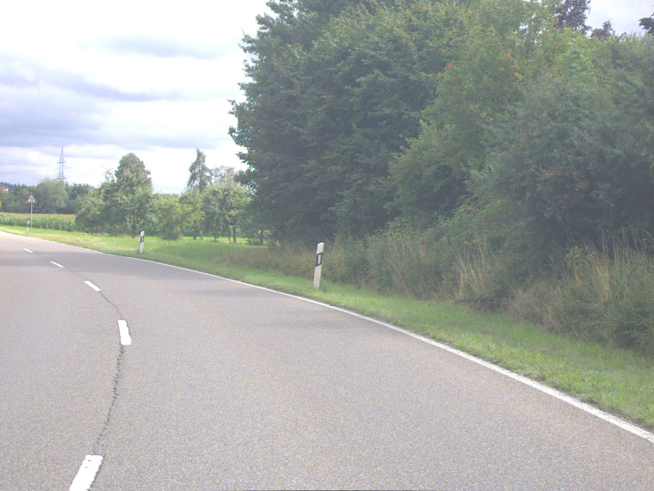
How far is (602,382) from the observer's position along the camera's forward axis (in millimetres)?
12827

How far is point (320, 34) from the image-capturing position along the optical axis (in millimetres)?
45801

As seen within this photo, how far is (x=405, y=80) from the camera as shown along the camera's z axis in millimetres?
35399

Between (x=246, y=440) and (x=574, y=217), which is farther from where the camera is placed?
(x=574, y=217)

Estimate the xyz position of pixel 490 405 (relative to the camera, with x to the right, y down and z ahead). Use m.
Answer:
(1.35, 1.32, 11.61)

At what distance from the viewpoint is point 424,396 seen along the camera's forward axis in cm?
1232

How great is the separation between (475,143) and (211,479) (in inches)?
848

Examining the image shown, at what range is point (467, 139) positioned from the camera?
1148 inches

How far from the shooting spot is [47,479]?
27.8ft

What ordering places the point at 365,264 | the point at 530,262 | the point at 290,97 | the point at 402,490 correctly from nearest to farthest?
the point at 402,490, the point at 530,262, the point at 365,264, the point at 290,97

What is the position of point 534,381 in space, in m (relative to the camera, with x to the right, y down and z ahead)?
(1.96, 1.28, 13.27)

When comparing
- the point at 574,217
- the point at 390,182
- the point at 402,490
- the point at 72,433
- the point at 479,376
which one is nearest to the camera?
the point at 402,490

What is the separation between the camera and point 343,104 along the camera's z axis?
3869 cm

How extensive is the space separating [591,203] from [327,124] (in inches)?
765

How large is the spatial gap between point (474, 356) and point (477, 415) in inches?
183

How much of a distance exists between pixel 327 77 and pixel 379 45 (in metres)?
1.96

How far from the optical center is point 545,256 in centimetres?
2095

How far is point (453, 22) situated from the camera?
36251 mm

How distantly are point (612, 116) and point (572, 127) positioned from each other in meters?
0.59

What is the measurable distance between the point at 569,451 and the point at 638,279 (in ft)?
27.0

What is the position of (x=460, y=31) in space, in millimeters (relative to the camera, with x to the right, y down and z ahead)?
(3446, -5469, 35989)

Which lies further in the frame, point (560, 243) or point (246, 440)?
point (560, 243)

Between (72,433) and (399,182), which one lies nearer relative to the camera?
(72,433)
